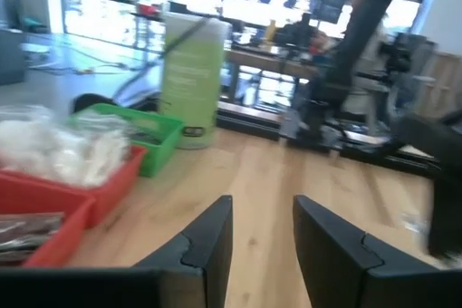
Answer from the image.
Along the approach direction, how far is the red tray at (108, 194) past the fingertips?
17.7 cm
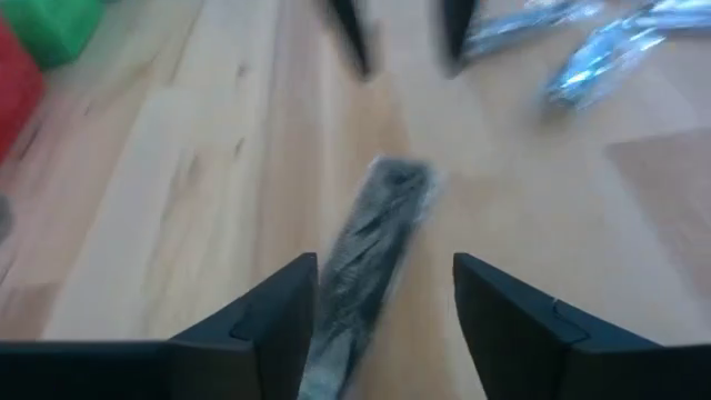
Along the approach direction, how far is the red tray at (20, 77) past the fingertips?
18.3 cm
